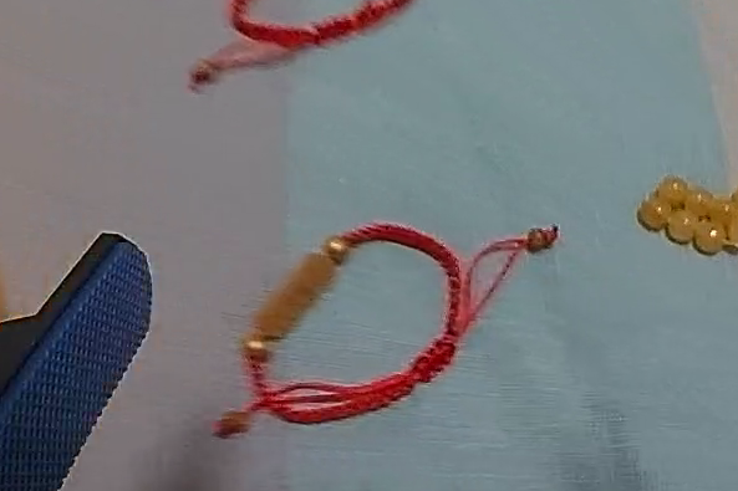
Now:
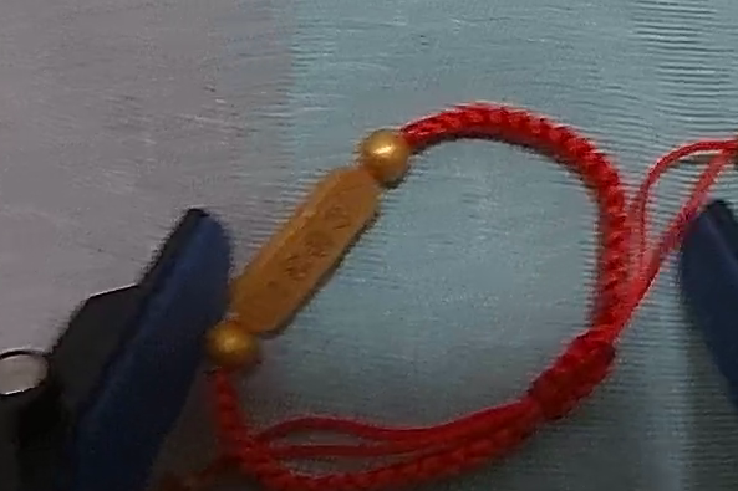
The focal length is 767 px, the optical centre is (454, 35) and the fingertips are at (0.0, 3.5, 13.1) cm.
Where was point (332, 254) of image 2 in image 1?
[310, 297]
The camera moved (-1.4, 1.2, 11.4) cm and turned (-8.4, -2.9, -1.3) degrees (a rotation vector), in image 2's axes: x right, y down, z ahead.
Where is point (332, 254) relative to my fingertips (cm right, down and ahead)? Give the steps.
Match in image 1: (310, 297)
Lens distortion: too large to triangulate
Depth ≈ 10.7 cm
Right of the camera ≈ -1.8 cm
Down from the camera ≈ 3.2 cm
From the fingertips = (right, down, depth) − fingertips = (-1.8, 3.2, 10.7) − (0.0, 3.5, 13.1) = (-1.8, -0.3, -2.4) cm
If I closed now, would that point be between the fingertips? yes
